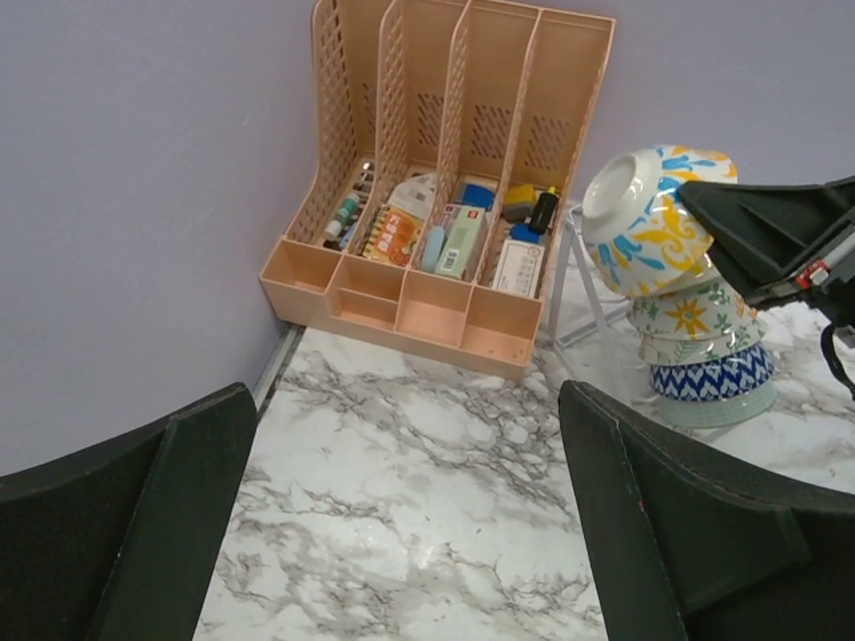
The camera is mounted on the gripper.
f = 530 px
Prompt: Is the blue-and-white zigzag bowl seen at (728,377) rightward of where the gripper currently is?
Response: Yes

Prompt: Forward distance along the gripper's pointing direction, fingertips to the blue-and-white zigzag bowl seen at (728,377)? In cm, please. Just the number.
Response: 19.0

